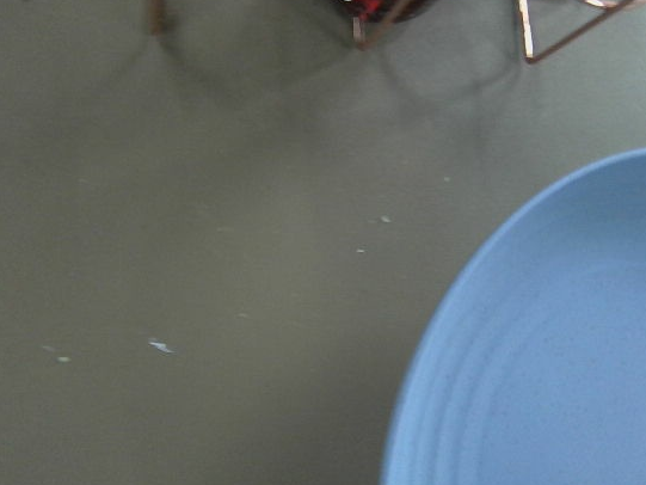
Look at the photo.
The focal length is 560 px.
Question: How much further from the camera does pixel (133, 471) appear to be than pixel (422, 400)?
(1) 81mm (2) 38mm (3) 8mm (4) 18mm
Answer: 2

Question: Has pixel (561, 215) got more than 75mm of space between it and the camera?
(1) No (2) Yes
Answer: 2

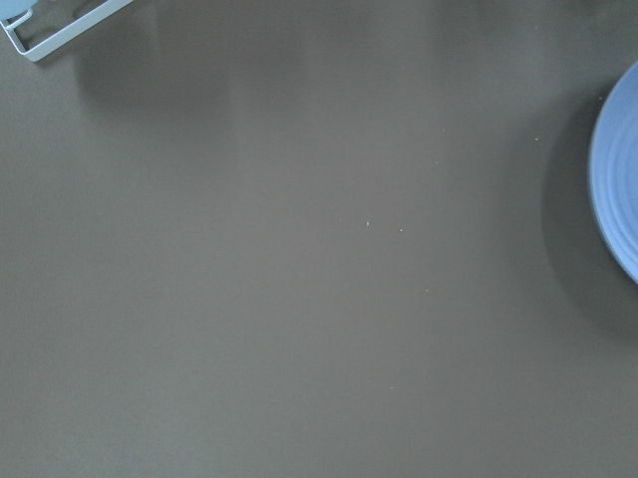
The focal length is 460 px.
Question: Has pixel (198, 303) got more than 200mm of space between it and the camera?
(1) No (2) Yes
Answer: 2

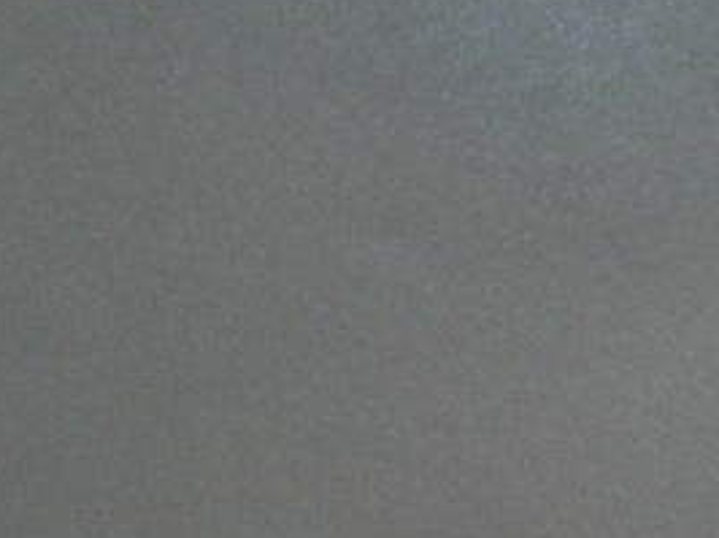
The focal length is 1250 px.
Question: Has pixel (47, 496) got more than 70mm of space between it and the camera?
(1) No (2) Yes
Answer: 2

